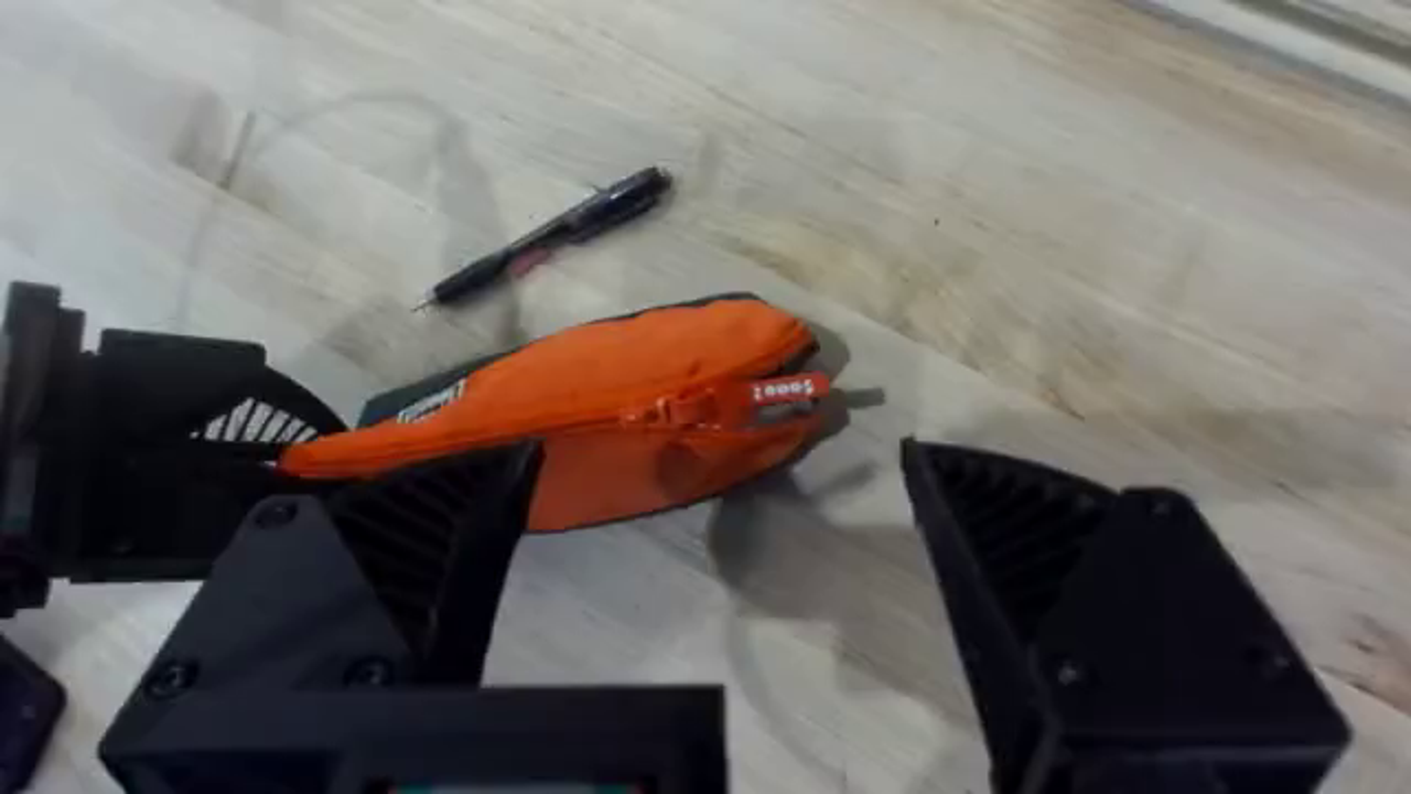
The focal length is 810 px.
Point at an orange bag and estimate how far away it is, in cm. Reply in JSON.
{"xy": [664, 398], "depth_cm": 28.0}
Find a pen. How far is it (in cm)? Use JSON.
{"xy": [629, 197], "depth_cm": 37.8}
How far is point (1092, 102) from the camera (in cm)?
34.0
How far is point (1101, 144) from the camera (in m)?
0.34
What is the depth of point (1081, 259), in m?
0.34
